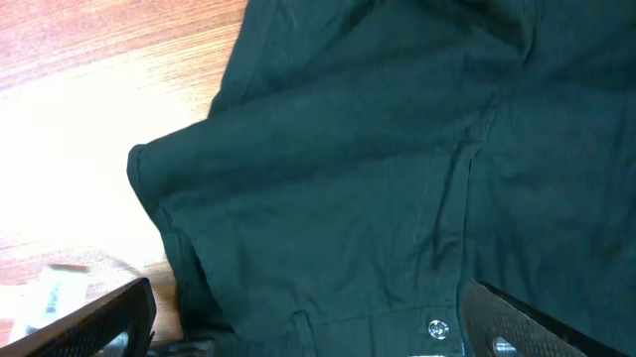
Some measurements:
### The black garment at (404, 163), left of the hand or right of it?
Right.

### Tell me the distance between the camera and the black garment.
28.0 cm.

